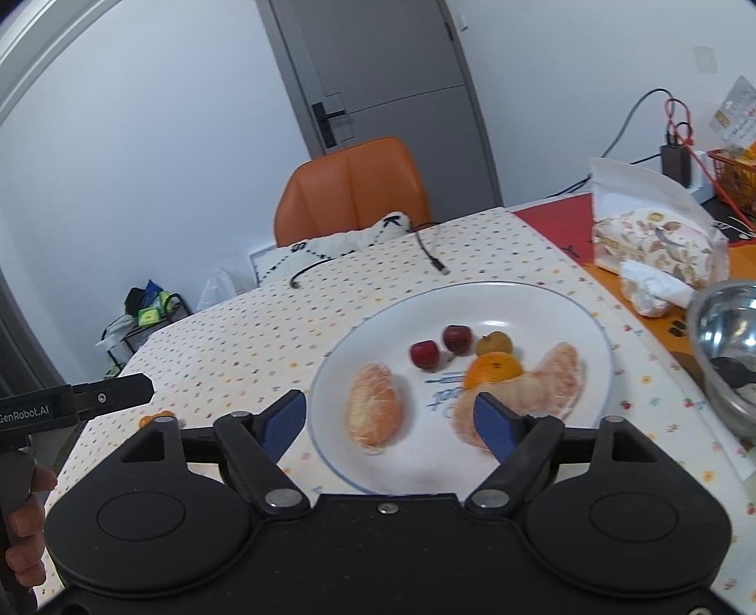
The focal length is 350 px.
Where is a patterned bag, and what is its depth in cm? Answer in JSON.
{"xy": [662, 246], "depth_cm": 24.4}
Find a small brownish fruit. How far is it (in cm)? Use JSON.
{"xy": [493, 343], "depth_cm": 24.6}
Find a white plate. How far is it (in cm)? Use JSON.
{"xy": [544, 303], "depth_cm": 26.0}
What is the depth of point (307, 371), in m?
0.340
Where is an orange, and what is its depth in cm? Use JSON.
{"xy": [493, 369], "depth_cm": 20.9}
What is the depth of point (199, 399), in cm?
35.6
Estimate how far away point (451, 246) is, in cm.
49.1
